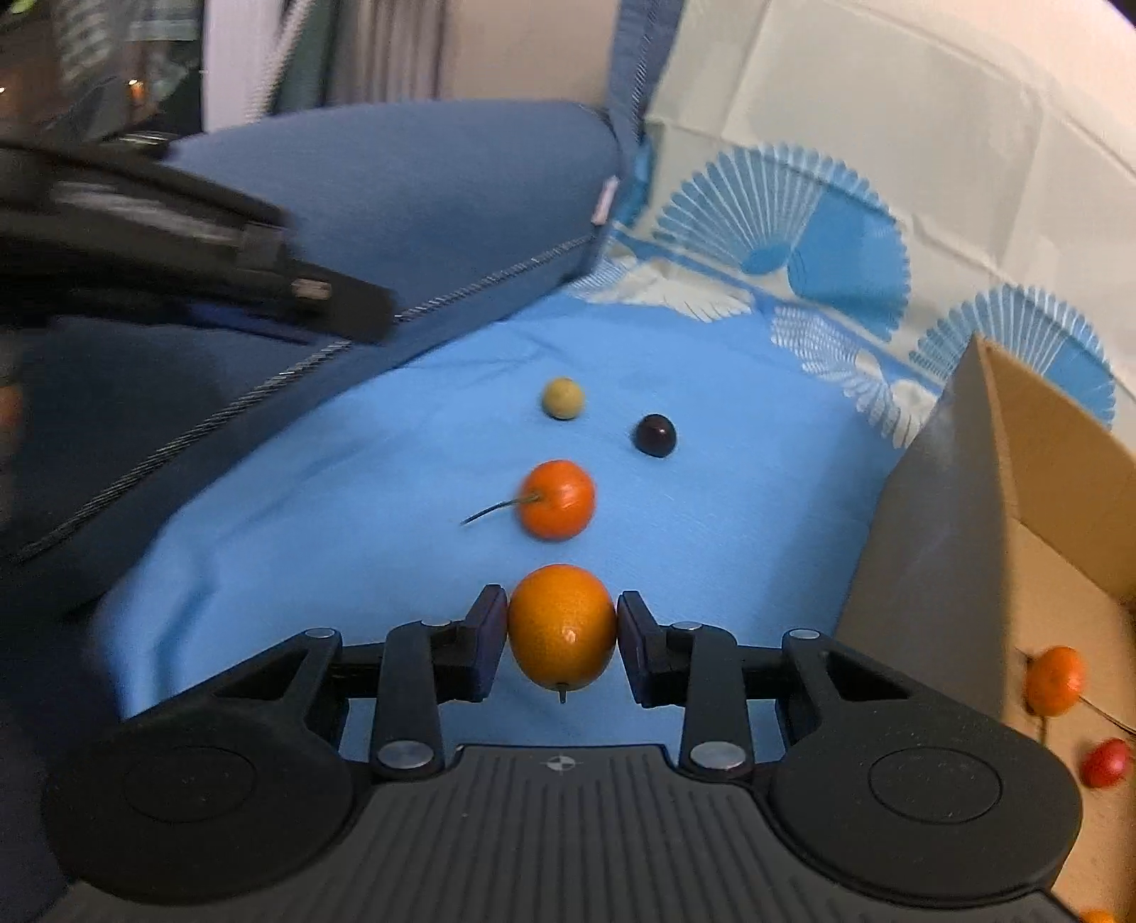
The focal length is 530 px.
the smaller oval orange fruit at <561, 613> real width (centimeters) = 2.8
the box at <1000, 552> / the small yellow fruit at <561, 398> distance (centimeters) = 25.7
